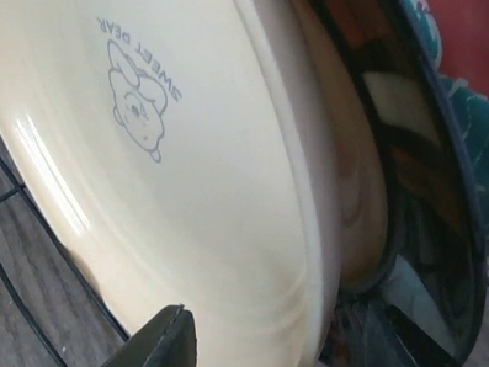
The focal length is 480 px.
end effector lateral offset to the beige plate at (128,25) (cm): left 4.6
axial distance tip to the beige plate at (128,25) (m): 0.076
